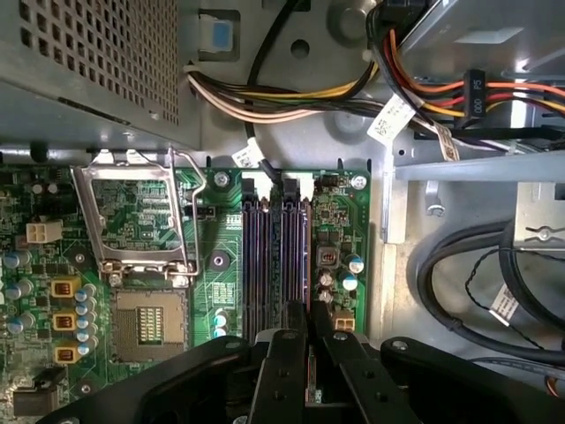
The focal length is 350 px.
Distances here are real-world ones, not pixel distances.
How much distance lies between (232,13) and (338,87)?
0.227 ft

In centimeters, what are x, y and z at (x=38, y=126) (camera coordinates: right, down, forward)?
(-7.3, -2.7, 10.3)

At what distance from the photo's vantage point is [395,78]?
13.8 centimetres

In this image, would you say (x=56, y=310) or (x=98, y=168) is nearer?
(x=98, y=168)

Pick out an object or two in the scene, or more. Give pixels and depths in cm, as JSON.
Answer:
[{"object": "ram", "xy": [305, 256], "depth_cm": 17.2}, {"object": "perforated metal box", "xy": [88, 53], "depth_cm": 8.1}, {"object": "CPU socket", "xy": [146, 265], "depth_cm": 18.1}]

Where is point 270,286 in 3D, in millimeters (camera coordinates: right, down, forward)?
(-7, 36, 179)

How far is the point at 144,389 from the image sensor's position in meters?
0.09

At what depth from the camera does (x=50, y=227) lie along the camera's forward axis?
0.18 meters

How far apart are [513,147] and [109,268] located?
217 mm

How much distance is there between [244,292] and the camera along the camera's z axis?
0.18m

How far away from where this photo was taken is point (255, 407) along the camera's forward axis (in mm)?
75

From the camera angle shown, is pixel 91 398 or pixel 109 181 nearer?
pixel 91 398

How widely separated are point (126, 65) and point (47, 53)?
36 millimetres

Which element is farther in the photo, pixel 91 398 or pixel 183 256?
pixel 183 256

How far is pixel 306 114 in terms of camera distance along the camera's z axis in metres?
0.19

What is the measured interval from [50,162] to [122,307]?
8.9 centimetres

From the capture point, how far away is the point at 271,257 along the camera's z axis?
0.18m

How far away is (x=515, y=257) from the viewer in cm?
17.4
